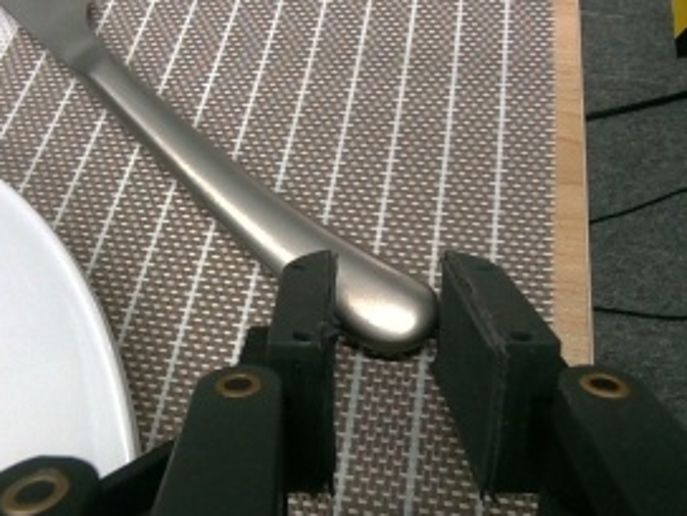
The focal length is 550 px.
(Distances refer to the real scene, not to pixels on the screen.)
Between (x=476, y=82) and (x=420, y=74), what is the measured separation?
0.048 ft

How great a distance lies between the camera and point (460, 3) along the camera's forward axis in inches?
6.11

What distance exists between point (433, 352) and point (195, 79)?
99mm

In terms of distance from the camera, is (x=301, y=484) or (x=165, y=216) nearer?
(x=301, y=484)

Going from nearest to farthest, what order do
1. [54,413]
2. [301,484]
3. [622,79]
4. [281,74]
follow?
1. [301,484]
2. [54,413]
3. [281,74]
4. [622,79]

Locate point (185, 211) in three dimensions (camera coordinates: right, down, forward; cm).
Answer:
(-3.7, -1.1, 13.0)

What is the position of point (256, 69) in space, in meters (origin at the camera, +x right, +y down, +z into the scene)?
(-0.024, -0.051, 0.148)

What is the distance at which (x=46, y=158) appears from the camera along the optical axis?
138mm

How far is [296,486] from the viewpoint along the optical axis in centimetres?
7.8

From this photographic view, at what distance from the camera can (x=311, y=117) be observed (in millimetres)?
140

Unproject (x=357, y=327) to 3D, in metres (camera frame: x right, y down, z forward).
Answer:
(0.002, 0.012, 0.095)

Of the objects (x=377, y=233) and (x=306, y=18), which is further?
(x=306, y=18)

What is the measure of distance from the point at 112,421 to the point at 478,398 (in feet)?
0.20

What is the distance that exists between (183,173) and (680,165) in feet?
2.91

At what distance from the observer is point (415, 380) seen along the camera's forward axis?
0.11m

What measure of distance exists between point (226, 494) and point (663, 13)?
114.8 centimetres

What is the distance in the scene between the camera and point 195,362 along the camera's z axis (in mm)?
114

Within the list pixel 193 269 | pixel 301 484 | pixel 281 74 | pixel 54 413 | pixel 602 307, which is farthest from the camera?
pixel 602 307

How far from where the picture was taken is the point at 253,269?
0.12 m

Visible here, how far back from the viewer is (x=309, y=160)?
135 mm

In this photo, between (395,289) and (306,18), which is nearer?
(395,289)

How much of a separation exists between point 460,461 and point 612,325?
2.332 feet

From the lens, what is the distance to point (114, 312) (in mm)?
119
